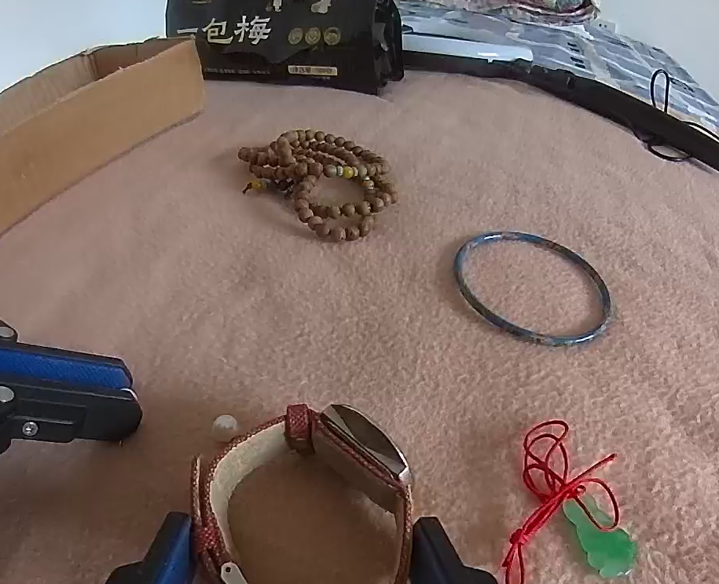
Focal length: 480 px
The distance between the camera and the spot at pixel (166,187) comes out to 26.3 cm.
Of the spot at pixel (199,98) and the spot at pixel (455,538), the more distant from the viewpoint is the spot at pixel (199,98).
Looking through the camera, the spot at pixel (586,105) is about 41.2 cm away.
Looking through the camera, the spot at pixel (668,175) is about 31.7 cm away.
In camera coordinates, the spot at pixel (542,200) has a depth of 25.6 cm.
The distance between the camera and the spot at pixel (331,154) comes out to 27.6 cm.
